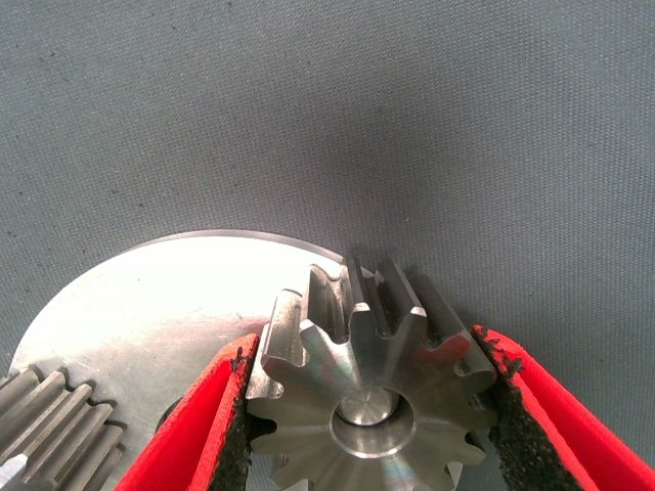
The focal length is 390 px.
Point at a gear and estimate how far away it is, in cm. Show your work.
Location: (369, 372)
Opposite edges: (252, 374), (494, 374)
Size in the image = 494 − 252 = 242 px
True size ≈ 4.7 cm
Distance = focal length × true size / size in the image = 390 × 4.7 / 242 = 7.6 cm
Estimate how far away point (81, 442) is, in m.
0.096
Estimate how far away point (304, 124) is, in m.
0.095
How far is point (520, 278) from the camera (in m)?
0.108
